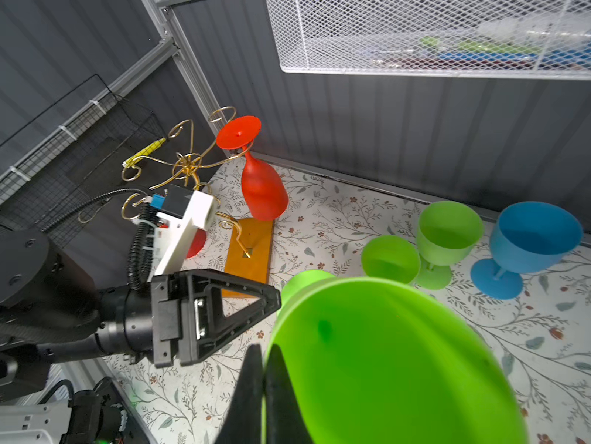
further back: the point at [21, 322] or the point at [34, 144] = The point at [34, 144]
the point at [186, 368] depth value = 543 millimetres
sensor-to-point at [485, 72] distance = 299 millimetres
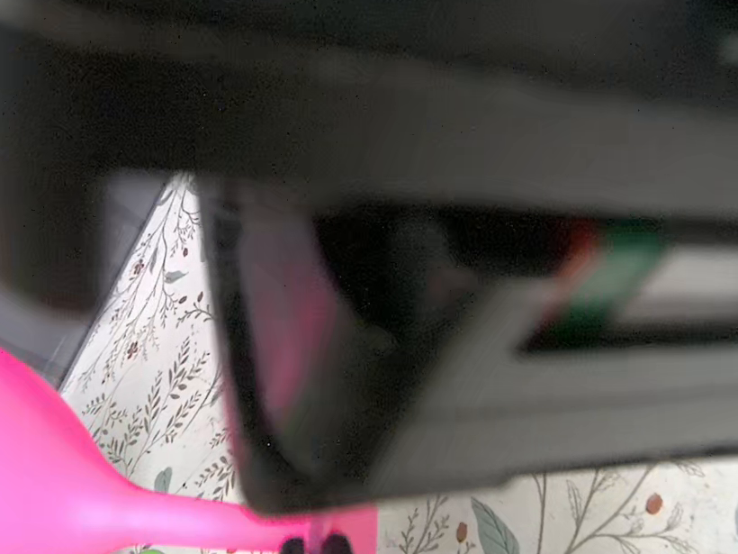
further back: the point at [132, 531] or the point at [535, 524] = The point at [535, 524]
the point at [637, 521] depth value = 276 millimetres
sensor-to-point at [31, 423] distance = 129 millimetres
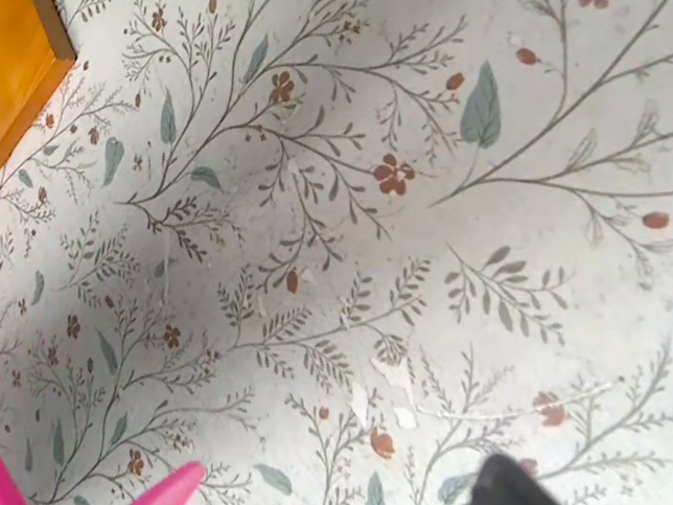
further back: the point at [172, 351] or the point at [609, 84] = The point at [172, 351]
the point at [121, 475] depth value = 481 millimetres
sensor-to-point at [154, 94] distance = 421 millimetres
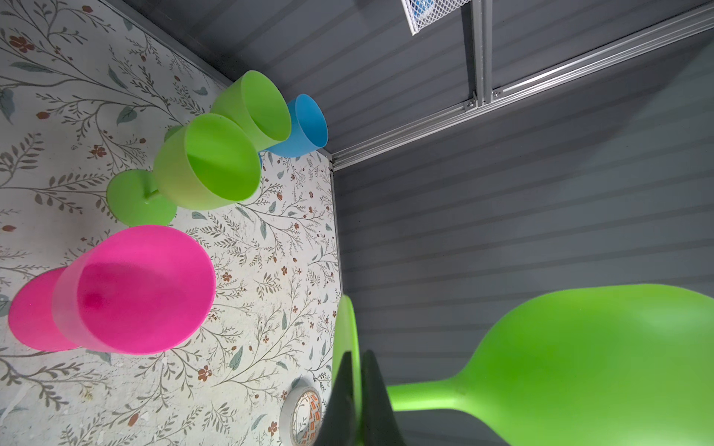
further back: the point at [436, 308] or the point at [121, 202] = The point at [436, 308]
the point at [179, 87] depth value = 394 millimetres
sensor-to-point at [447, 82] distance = 593 millimetres
